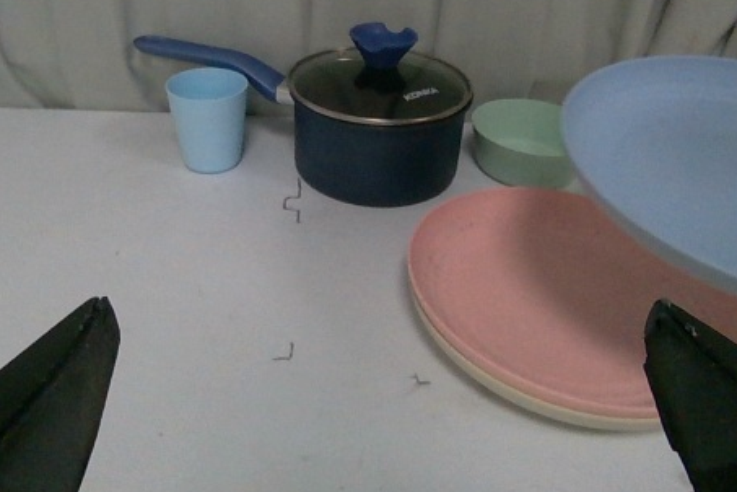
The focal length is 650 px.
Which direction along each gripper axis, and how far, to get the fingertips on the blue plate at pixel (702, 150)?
right 25.3 cm, down 13.4 cm and forward 29.8 cm
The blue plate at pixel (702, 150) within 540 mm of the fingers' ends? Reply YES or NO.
YES
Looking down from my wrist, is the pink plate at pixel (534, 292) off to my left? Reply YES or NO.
NO
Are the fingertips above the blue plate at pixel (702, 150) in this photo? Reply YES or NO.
NO
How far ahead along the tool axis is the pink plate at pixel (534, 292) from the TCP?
28.6 cm
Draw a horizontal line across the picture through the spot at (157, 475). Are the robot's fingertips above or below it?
above
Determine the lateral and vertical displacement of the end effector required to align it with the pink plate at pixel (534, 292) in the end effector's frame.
right 15.6 cm and down 24.5 cm
